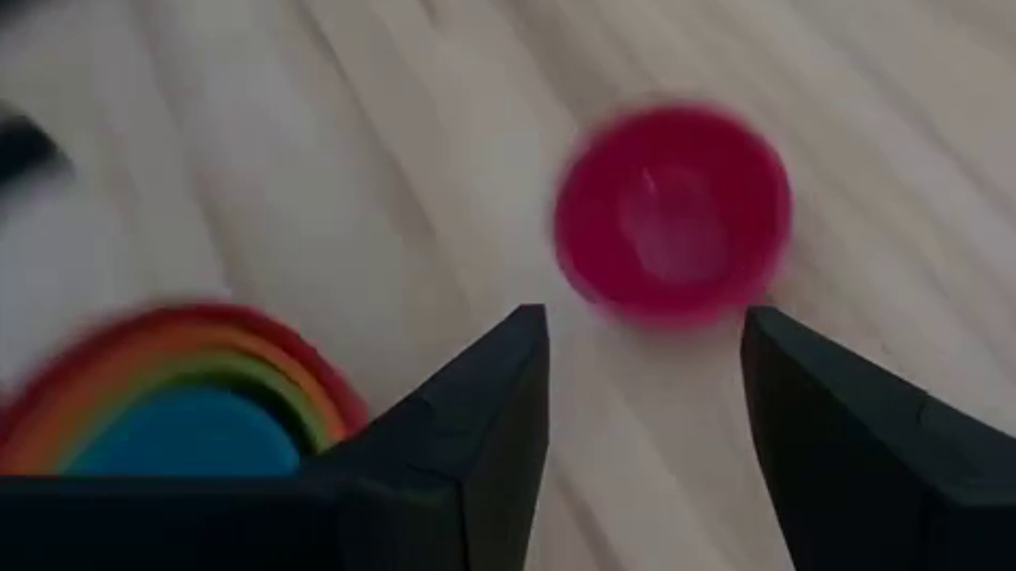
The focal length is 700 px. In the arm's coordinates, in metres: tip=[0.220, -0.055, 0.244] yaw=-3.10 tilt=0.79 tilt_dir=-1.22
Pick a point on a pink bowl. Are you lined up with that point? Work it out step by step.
Pink bowl: pixel (672, 219)
Spot straight below the gripper: (756, 442)
Error right in the picture ~ -0.032 m
Error up in the picture ~ 0.114 m
Picture right, in the arm's axes = (cos(yaw), sin(yaw)) = (cos(-3.10), sin(-3.10)) = (-0.999, -0.042)
Picture up, in the arm's axes = (-sin(yaw), cos(yaw)) = (0.042, -0.999)
Move = error right * picture right + error up * picture up = -0.032 * (-0.999, -0.042) + 0.114 * (0.042, -0.999) = (0.037, -0.113) m
Goal = tip + move = (0.220, -0.055) + (0.037, -0.113) = (0.257, -0.168) m
Distance to move = sqrt(0.037**2 + (-0.113)**2) = 0.119 m
Lined up (within 0.02 m)? 0.119 >= 0.02, so no
